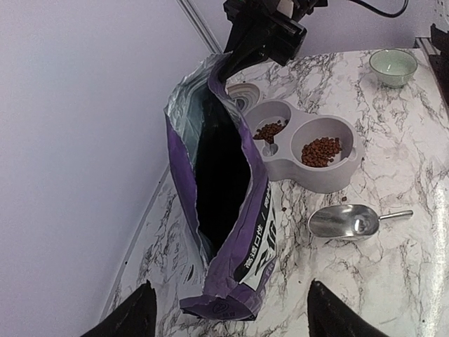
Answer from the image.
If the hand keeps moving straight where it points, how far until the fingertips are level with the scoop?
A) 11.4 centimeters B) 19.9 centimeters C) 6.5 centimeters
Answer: B) 19.9 centimeters
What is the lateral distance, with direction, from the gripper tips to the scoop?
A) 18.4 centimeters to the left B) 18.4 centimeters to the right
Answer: B) 18.4 centimeters to the right
